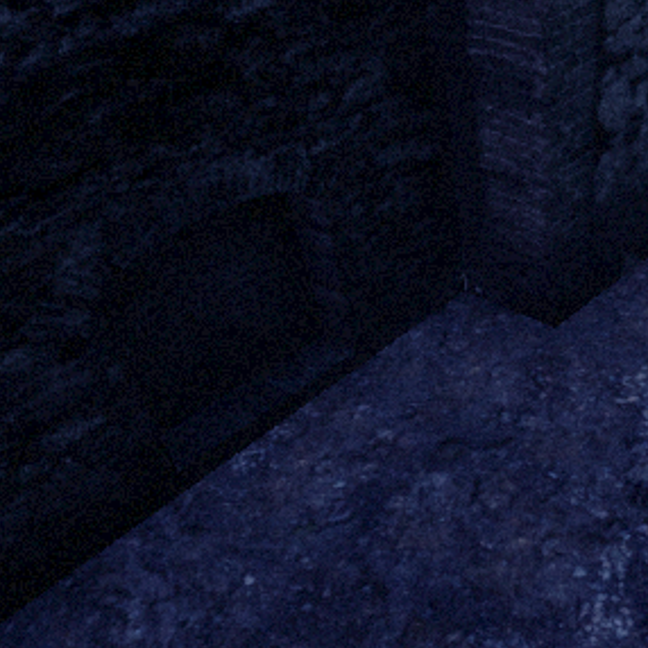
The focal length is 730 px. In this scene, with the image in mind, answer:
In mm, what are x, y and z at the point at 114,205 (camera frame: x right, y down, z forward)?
(-953, -526, 3493)

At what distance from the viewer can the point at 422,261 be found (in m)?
5.03

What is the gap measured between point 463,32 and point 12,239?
8.93ft

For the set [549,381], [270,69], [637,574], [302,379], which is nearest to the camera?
[637,574]

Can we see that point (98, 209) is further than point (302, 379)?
No

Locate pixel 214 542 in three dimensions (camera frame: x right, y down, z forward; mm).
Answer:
(-596, 1219, 3940)

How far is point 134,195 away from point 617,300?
326 cm

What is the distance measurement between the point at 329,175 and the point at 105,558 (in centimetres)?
250

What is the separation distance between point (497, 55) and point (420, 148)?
0.72 m

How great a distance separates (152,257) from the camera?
4169mm

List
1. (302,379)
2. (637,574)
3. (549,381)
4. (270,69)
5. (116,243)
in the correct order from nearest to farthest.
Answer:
(637,574), (116,243), (270,69), (549,381), (302,379)

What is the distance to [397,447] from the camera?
423 cm

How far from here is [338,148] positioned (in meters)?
4.23

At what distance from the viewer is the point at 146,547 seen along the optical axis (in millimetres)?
4028

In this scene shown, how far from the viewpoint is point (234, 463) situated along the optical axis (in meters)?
4.44

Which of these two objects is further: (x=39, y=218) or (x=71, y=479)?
(x=71, y=479)

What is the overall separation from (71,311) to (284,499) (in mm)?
1534

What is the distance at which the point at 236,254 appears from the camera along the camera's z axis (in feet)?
14.7

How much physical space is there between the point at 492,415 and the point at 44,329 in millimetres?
2495

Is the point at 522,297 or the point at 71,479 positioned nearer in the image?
the point at 71,479

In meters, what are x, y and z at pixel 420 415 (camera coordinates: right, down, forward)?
(0.60, 0.58, 4.41)

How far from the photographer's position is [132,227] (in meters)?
3.59

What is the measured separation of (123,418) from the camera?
3892 mm
